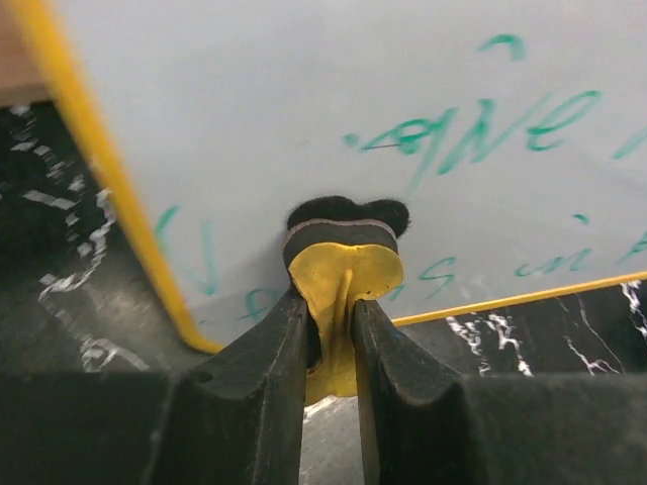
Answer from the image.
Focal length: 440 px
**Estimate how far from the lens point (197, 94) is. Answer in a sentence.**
The camera sees point (197, 94) at a depth of 9.5 cm.

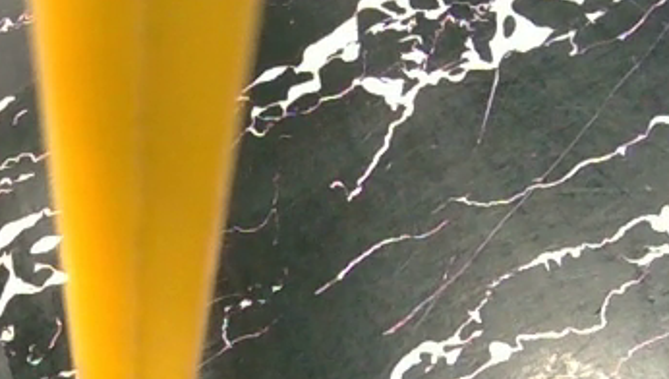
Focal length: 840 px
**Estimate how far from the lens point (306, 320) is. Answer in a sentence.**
The camera sees point (306, 320) at a depth of 31.9 cm.

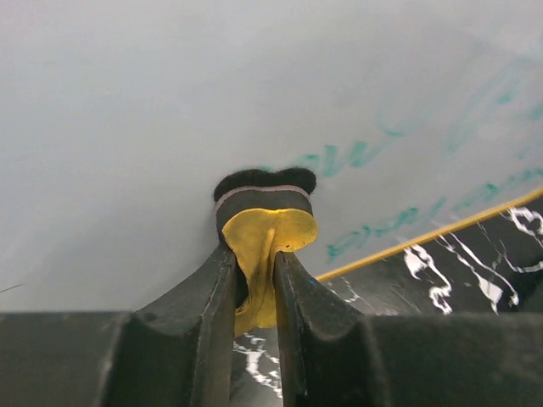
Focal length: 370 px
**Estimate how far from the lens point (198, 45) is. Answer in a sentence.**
The camera sees point (198, 45) at a depth of 9.0 cm.

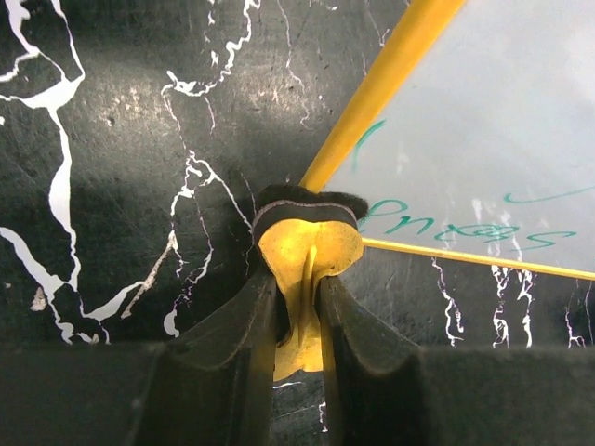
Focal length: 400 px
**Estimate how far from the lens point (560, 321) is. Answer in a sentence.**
The camera sees point (560, 321) at a depth of 25.7 cm.

